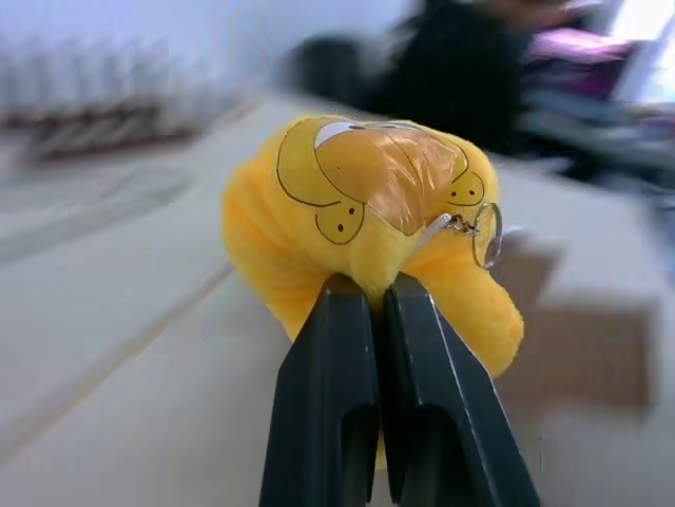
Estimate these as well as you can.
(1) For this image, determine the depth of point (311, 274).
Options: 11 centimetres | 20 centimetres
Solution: 11 centimetres
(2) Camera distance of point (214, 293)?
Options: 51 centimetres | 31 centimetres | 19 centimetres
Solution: 31 centimetres
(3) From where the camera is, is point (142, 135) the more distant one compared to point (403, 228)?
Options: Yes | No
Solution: Yes
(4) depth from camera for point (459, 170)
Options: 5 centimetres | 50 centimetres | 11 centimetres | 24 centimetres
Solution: 11 centimetres
